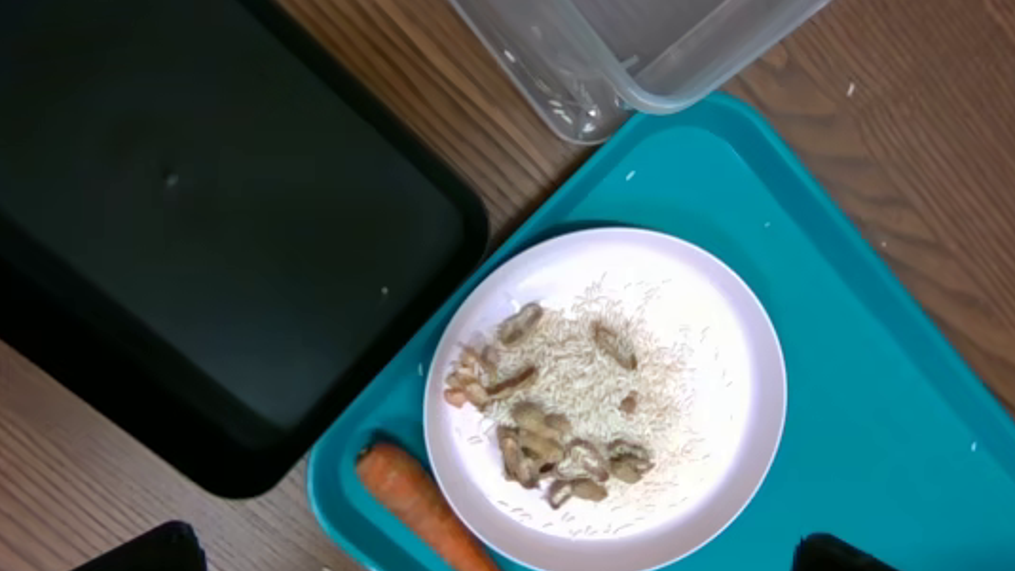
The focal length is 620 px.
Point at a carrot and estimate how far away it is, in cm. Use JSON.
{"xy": [393, 477], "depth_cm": 30.6}
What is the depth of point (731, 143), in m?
0.306
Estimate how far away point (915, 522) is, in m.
0.363
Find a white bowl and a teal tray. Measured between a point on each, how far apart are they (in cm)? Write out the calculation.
White bowl: pixel (579, 543), depth: about 34.1 cm
Teal tray: pixel (911, 473), depth: about 35.6 cm
Offset across the image: about 19.9 cm
Depth offset = 35.6 - 34.1 = 1.5 cm
Straight-line distance = sqrt(offset across the image^2 + depth offset^2) = sqrt(19.9^2 + 1.5^2) = 20.0 cm
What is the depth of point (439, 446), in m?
0.315
